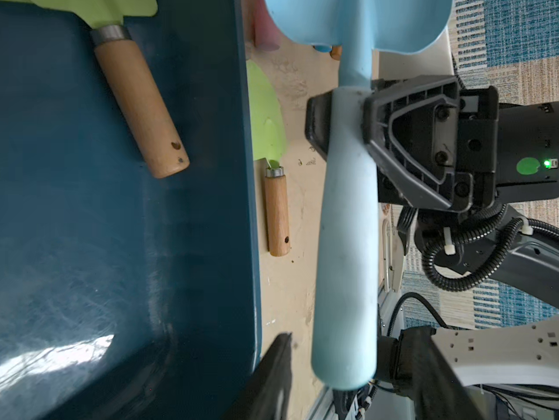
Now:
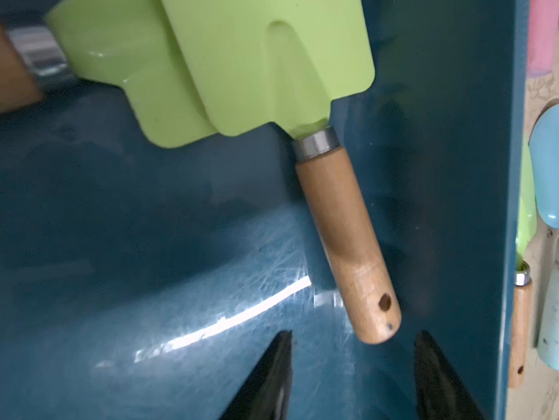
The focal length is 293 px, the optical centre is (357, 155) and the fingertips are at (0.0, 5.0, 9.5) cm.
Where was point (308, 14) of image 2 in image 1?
out of view
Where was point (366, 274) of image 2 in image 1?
[159, 122]
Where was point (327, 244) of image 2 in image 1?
[123, 104]
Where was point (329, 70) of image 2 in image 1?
out of view
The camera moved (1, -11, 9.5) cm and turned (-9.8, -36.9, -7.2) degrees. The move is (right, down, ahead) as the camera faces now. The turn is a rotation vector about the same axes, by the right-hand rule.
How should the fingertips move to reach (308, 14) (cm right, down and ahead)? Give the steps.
Match in image 1: out of view, so can't triangulate
Estimated depth ≈ 10.8 cm
Right of the camera ≈ -1.8 cm
Down from the camera ≈ -4.9 cm
Offset = (right, down, depth) - fingertips = (-1.8, -4.9, 10.8) - (0.0, 5.0, 9.5) = (-1.8, -9.9, 1.3) cm
Between the fingers? no
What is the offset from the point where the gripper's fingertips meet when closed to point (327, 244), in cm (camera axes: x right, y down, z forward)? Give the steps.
Match in image 1: (123, 104)
Lens distortion: small
Corrected for the turn = (123, 104) rotated by (9.8, 36.9, 7.2) degrees = (353, 53)
Parallax in y = 53 - 244 = -191 px
Pixels from centre = 53 - 155 = -102 px
Depth = (focal length · move down - pixels from centre · move ahead) / parallax = (293 · (-11) - (-102) · 9.5) / (-191) = (-3223 - (-969)) / (-191) = -2254 / (-191) = 11.8 cm
Right of the camera ≈ -1.2 cm
Down from the camera ≈ 3.4 cm
Offset = (right, down, depth) - fingertips = (-1.2, 3.4, 11.8) - (0.0, 5.0, 9.5) = (-1.2, -1.6, 2.3) cm
Between the fingers? no
